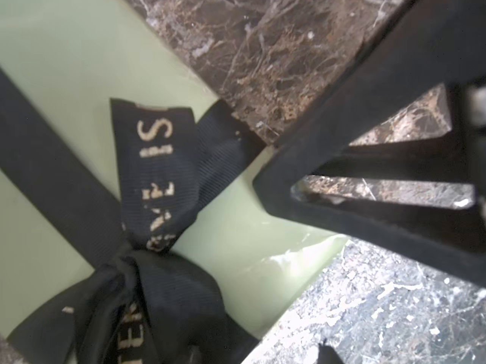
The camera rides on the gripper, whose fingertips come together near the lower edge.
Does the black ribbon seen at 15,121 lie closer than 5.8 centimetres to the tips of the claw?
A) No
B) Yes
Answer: A
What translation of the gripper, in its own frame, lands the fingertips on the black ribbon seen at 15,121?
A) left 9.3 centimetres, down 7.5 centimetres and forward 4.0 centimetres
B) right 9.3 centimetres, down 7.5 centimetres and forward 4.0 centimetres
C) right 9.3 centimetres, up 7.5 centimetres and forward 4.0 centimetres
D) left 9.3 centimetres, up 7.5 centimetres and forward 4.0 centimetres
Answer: D
